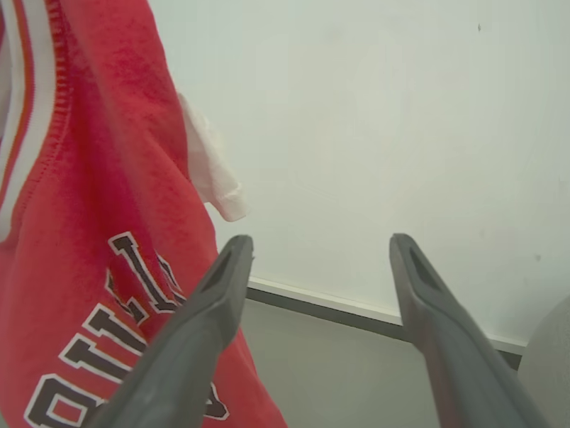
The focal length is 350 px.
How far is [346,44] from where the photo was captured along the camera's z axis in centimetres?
53.8

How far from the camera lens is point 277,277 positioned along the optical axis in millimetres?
797

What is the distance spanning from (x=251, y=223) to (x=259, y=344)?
0.858 ft

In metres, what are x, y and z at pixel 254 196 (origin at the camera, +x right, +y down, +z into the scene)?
(-0.062, -0.035, 0.741)

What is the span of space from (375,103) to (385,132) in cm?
4.8

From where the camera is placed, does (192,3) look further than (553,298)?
Yes

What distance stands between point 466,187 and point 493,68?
6.77 inches

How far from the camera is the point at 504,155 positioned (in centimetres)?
47.3

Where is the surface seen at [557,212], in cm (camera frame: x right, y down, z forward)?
(40.4, -0.4, 45.9)

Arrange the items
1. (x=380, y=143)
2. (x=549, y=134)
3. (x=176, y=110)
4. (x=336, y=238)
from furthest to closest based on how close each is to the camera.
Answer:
1. (x=336, y=238)
2. (x=380, y=143)
3. (x=549, y=134)
4. (x=176, y=110)

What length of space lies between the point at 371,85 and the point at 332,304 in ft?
1.472

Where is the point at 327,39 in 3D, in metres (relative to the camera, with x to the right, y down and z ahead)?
(0.068, -0.272, 0.549)

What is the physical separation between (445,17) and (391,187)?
0.258m

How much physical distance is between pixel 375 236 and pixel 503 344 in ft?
1.011

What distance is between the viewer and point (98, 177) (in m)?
0.168

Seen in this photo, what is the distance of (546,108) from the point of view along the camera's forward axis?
16.79 inches

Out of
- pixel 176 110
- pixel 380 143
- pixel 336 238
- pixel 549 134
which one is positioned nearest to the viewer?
pixel 176 110

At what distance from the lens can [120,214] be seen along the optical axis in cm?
16.8

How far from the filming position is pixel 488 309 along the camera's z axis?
22.25 inches

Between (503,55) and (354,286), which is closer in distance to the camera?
(503,55)

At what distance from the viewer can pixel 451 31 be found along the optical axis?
45.7 centimetres

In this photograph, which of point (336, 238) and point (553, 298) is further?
point (336, 238)

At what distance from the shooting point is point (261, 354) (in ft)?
2.354
